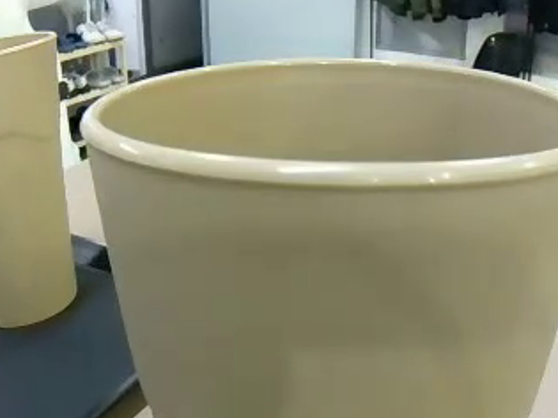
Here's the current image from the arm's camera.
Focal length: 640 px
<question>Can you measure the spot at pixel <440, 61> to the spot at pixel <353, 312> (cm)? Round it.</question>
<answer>423 centimetres</answer>
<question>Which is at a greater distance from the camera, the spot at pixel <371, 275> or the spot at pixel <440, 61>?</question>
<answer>the spot at pixel <440, 61></answer>
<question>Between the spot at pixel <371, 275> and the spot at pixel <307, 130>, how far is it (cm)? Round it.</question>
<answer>7 centimetres</answer>
